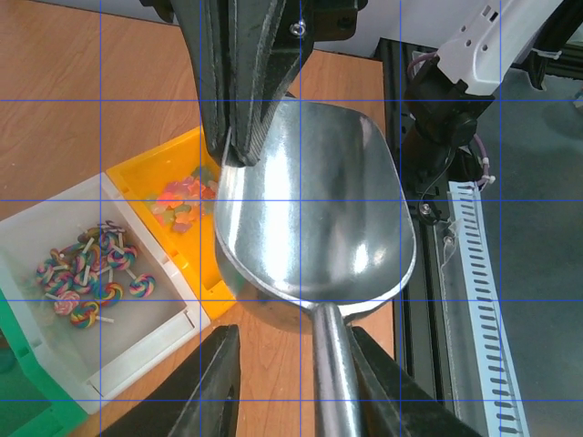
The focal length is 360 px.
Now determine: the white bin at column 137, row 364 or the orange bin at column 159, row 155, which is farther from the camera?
The orange bin is the farther one.
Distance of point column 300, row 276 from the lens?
Depth: 11.6 centimetres.
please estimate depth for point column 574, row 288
Maybe 43.9 centimetres.
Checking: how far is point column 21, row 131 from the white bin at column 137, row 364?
I'd say 37.6 centimetres.
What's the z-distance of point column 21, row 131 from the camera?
Approximately 47.5 centimetres.
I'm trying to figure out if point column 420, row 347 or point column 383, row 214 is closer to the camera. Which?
Point column 383, row 214 is in front.
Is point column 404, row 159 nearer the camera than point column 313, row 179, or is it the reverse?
Point column 313, row 179.
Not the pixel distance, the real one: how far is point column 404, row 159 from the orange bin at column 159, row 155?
They're about 31.8 centimetres apart.
